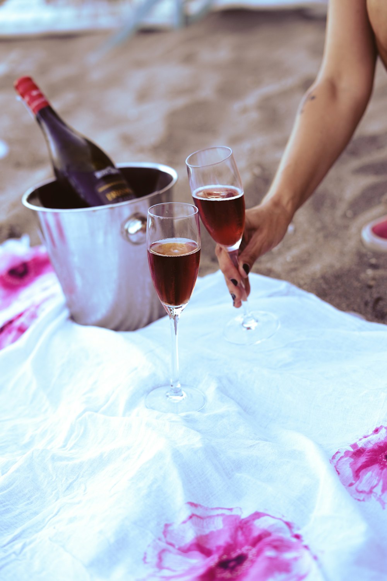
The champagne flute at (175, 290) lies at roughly 85.6 centimeters from the camera.
